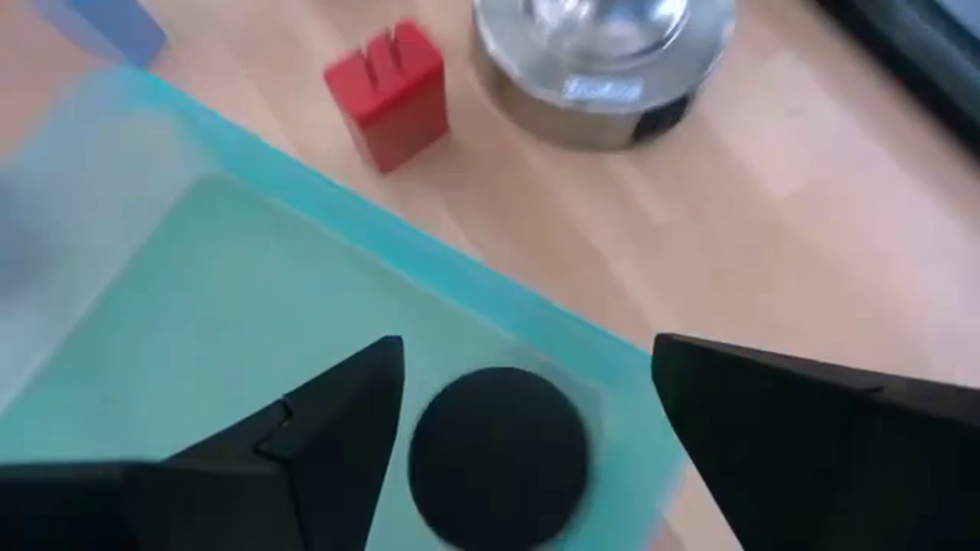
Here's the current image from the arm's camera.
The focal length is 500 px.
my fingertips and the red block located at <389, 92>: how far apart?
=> Right now, the red block located at <389, 92> is 0.142 metres from the gripper tips.
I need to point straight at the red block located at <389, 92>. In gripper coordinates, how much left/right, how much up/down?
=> To center the red block located at <389, 92> on the tool axis, the gripper moves 0.051 metres to the left and 0.054 metres up.
